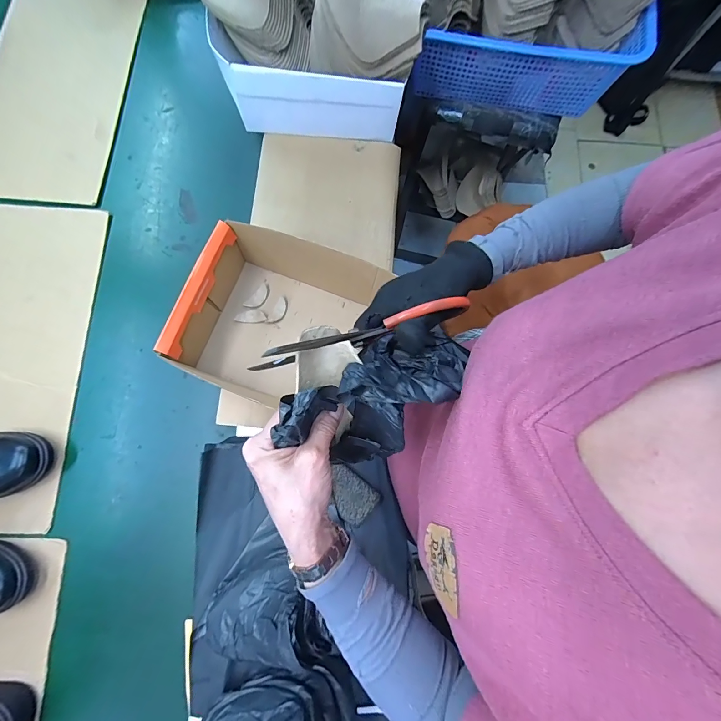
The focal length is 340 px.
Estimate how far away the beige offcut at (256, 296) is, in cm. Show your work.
Edges: (267, 282), (244, 307)
Physical size ≈ 5.3 cm
Size in the image = √((267 - 244)² + (307 - 282)²) = 34 px
Distance = focal length · physical size / size in the image = 340 · 5.3 / 34 = 53.0 cm
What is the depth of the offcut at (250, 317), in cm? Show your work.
Edges: (234, 317), (267, 316)
Physical size ≈ 5.1 cm
Size in the image = √((267 - 234)² + (317 - 316)²) = 33 px
Distance = focal length · physical size / size in the image = 340 · 5.1 / 33 = 52.5 cm
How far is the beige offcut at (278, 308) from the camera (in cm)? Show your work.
Edges: (285, 296), (270, 323)
Physical size ≈ 4.9 cm
Size in the image = √((285 - 270)² + (323 - 296)²) = 31 px
Distance = focal length · physical size / size in the image = 340 · 4.9 / 31 = 53.7 cm
